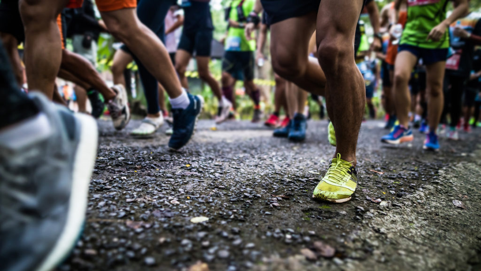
**Does the yellow-green running shoe seen at x=337, y=181 surpass 0.27 m in width? Yes or no?**
No

**Tell me how far into the scene the running shoe seen at x=185, y=122 sits, measured from the camera. (Unit: m) A rough figure will do.**
1.6

**i need the depth for the yellow-green running shoe seen at x=337, y=181
(Unit: m) A rough figure will do.**
1.1

**What is the direct line distance between the yellow-green running shoe seen at x=337, y=181 and the running shoe seen at x=185, y=122, in m? A rough figure will do.**
0.8

